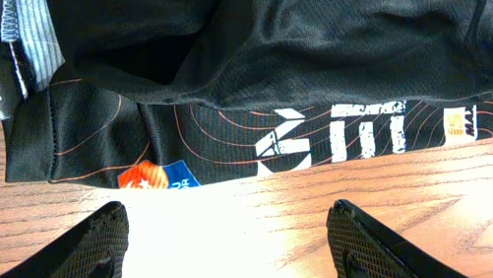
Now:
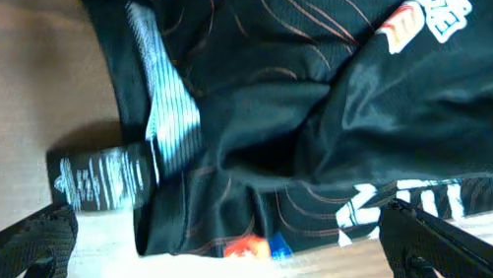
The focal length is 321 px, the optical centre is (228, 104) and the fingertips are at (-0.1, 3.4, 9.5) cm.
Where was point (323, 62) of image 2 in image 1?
out of view
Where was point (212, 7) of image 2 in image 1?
out of view
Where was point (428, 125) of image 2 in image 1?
[364, 42]
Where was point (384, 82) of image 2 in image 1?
out of view
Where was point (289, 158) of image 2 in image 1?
[180, 69]
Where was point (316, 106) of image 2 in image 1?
[214, 5]
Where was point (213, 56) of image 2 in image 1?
out of view
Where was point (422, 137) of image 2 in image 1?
[356, 56]
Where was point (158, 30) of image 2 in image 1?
out of view
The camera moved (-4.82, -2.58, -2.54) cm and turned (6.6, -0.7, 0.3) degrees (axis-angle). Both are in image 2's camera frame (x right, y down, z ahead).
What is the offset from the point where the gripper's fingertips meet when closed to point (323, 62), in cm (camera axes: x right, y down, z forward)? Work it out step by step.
In image 1: out of view, so can't triangulate
Depth ≈ 15.4 cm
Right of the camera = (x - centre x) · depth / focal length = (323 - 228) · 15.4 / 321 = 4.6 cm
Down from the camera = (y - centre y) · depth / focal length = (62 - 104) · 15.4 / 321 = -2.0 cm
From the fingertips = (right, down, depth) - fingertips = (4.6, -2.0, 15.4) - (-0.1, 3.4, 9.5) = (4.7, -5.4, 5.9) cm
Between the fingers? no
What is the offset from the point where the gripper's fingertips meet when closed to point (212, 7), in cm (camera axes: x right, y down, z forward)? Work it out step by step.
In image 1: out of view, so can't triangulate
Depth ≈ 14.3 cm
Right of the camera = (x - centre x) · depth / focal length = (212 - 228) · 14.3 / 321 = -0.7 cm
Down from the camera = (y - centre y) · depth / focal length = (7 - 104) · 14.3 / 321 = -4.3 cm
From the fingertips = (right, down, depth) - fingertips = (-0.7, -4.3, 14.3) - (-0.1, 3.4, 9.5) = (-0.6, -7.7, 4.8) cm
Between the fingers? no
